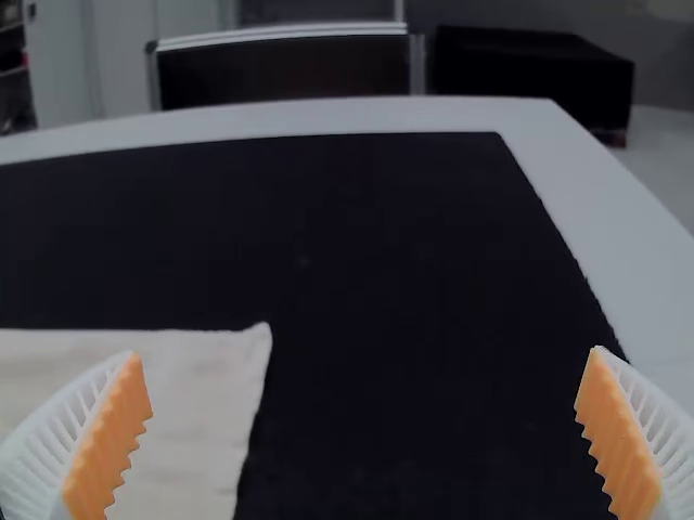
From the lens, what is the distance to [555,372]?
399mm

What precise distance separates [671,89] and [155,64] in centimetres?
377.3

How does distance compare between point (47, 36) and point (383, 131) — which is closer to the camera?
point (383, 131)

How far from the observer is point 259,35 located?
5.050 ft

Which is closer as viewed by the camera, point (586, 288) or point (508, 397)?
point (508, 397)

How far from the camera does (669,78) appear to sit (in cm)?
369.5

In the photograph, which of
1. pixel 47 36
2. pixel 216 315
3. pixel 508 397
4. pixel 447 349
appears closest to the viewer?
pixel 508 397

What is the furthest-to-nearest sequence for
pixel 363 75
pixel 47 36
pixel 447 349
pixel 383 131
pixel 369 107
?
pixel 47 36 → pixel 363 75 → pixel 369 107 → pixel 383 131 → pixel 447 349

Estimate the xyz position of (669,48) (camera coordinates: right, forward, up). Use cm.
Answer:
(235.3, 357.3, 167.0)

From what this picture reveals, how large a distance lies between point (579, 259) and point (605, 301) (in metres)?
0.07

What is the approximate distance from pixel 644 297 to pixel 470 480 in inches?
10.87

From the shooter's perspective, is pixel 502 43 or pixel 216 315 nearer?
pixel 216 315

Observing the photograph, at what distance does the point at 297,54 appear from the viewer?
60.99 inches

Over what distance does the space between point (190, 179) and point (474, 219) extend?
14.21 inches

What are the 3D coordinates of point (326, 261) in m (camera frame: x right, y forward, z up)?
(-0.025, 0.542, 0.009)

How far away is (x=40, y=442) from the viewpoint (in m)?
0.09

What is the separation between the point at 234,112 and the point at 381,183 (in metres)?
0.47

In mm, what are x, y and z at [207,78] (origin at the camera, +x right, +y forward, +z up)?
(-422, 1596, 553)

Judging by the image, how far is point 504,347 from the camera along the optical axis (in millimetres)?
427

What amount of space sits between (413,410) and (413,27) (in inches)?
55.01

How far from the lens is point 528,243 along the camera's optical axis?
566 mm

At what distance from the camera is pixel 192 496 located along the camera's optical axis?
1.014ft

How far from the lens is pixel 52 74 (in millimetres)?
3162
